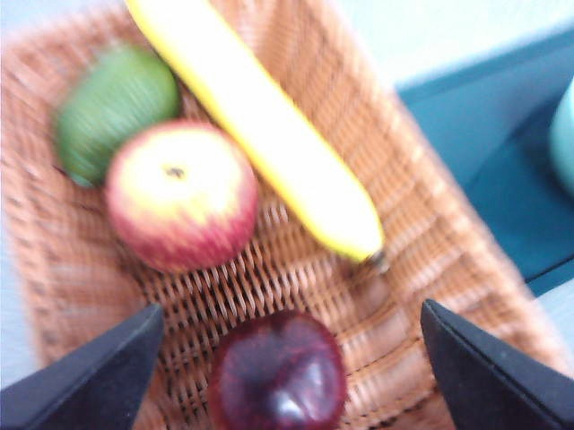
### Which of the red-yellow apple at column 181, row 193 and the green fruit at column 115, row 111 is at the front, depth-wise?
The red-yellow apple

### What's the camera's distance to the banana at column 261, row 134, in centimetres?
21.3 centimetres

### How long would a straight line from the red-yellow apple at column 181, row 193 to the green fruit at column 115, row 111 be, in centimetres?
6.9 centimetres

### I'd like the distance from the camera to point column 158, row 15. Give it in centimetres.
20.3 centimetres

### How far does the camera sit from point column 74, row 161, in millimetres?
211 millimetres

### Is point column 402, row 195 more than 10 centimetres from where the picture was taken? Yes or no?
Yes

